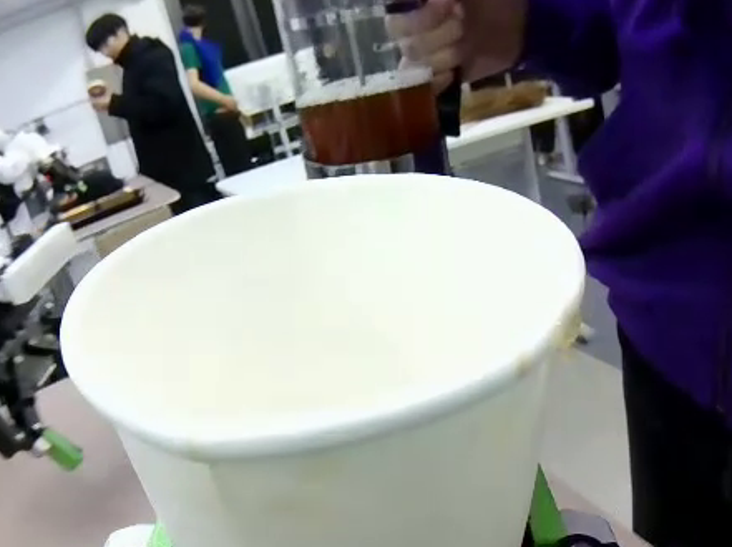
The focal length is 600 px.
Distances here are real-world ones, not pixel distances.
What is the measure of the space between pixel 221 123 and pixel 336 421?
444.3 cm

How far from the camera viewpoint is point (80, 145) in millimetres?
5584

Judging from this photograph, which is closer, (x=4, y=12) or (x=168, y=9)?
(x=4, y=12)

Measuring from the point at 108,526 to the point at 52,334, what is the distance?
183 millimetres

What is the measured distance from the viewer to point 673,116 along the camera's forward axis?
32.0cm

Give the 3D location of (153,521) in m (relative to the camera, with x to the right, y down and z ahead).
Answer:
(-0.184, 0.216, 0.475)

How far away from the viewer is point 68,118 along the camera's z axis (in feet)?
17.988

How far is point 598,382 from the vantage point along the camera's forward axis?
2.000m

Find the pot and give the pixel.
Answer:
(364,70)

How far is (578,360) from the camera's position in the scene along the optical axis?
216.0 cm

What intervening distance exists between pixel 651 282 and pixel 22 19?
6451 millimetres

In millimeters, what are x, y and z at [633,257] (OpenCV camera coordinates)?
(185, -13, 391)

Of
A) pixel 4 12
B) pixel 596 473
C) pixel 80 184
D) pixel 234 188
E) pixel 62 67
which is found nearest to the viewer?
pixel 596 473

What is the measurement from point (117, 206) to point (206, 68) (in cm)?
246.1

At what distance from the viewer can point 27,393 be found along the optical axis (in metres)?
0.407

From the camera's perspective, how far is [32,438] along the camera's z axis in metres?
0.395

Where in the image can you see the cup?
[339,385]

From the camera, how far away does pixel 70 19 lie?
5.267m

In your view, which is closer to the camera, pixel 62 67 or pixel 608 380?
pixel 608 380
